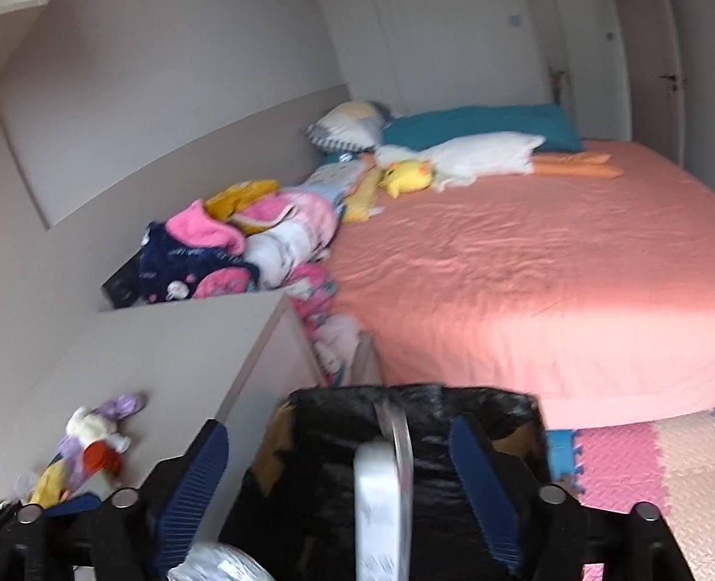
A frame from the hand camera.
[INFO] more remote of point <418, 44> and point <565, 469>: Point <418, 44>.
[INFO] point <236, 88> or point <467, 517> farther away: Point <236, 88>.
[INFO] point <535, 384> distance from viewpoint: 82 cm.
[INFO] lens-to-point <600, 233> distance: 93 cm.
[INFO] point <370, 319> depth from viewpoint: 88 cm.
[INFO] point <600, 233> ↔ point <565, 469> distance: 70 cm.
